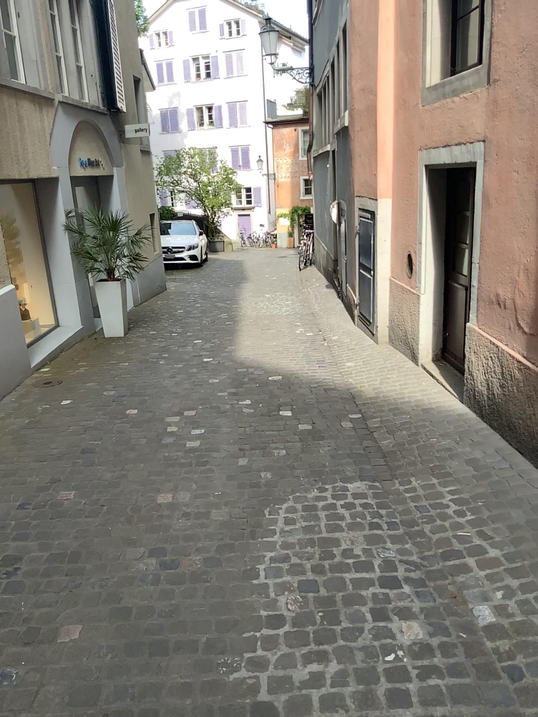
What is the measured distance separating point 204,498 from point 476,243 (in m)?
2.29

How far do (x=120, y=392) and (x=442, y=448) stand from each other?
2.70 meters

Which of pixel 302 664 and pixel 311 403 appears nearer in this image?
pixel 302 664

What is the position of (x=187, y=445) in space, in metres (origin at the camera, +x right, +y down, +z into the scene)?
(-0.52, 0.62, 3.90)

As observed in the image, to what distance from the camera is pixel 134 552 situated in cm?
271

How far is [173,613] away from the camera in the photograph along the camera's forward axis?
2309 mm

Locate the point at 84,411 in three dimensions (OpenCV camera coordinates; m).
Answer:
(-1.41, 0.47, 4.55)

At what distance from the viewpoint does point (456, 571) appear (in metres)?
2.48

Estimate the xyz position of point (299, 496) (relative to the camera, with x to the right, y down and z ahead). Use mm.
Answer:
(172, 778, 3189)

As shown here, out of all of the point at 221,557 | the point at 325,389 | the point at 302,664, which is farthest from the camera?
the point at 325,389

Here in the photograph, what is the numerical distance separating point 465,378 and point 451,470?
3.38ft

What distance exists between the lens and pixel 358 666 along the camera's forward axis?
6.63 ft

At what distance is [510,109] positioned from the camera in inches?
126

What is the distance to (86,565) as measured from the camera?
2.62 m

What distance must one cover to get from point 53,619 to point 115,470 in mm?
1288

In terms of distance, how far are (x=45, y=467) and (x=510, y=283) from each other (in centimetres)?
295

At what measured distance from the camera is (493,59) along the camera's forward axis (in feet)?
11.0

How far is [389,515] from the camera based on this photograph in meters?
2.94

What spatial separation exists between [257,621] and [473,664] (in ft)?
2.53

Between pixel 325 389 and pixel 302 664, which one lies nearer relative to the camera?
pixel 302 664

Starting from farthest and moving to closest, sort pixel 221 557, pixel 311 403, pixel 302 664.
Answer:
pixel 311 403, pixel 221 557, pixel 302 664

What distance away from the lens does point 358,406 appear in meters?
4.48
